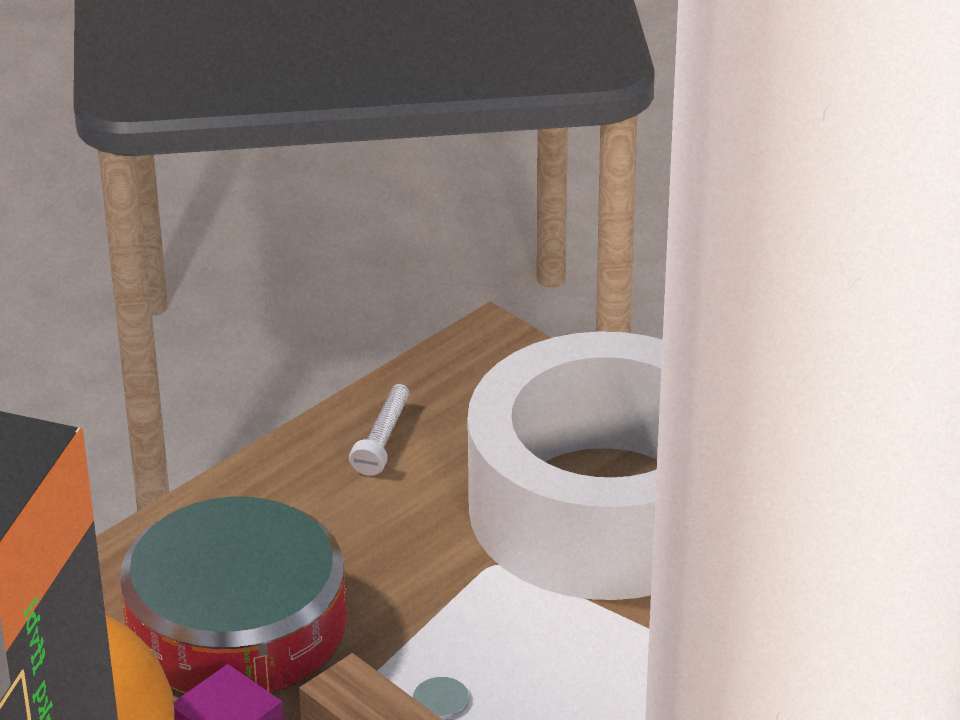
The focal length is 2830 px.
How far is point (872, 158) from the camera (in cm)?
52.9
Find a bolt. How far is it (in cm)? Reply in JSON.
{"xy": [372, 448], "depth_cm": 116.1}
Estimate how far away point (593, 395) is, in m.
1.165
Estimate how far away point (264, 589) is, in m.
1.064
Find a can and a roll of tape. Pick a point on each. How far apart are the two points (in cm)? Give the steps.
Can: at (236, 592), depth ~ 106.3 cm
Roll of tape: at (552, 504), depth ~ 108.6 cm
Difference in the image plane ~ 12.3 cm
Depth difference = 108.6 - 106.3 = 2.3 cm
Total distance = sqrt(difference in the image plane**2 + depth difference**2) = sqrt(12.3**2 + 2.3**2) = 12.5 cm
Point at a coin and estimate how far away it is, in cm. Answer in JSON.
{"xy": [443, 696], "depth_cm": 106.5}
